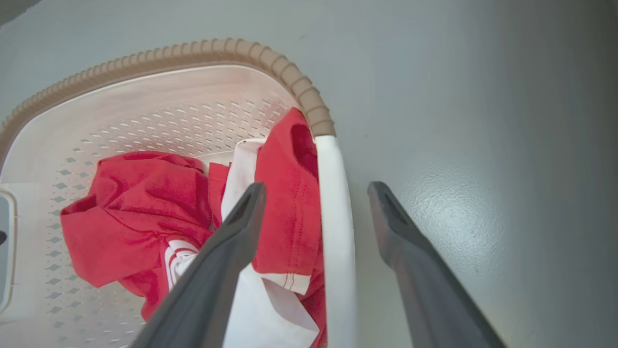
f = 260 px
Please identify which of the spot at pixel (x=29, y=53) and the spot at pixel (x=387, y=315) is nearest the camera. the spot at pixel (x=387, y=315)
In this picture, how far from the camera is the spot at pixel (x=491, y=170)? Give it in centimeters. about 20.3 centimetres
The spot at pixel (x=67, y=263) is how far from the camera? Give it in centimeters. about 22.2 centimetres
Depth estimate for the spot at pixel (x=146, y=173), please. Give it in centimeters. about 21.5 centimetres
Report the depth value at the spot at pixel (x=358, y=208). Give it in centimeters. about 23.2 centimetres
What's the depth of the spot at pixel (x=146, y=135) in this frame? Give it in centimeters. about 22.0 centimetres
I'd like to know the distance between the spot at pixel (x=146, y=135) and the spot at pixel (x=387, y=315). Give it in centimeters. about 25.8 centimetres
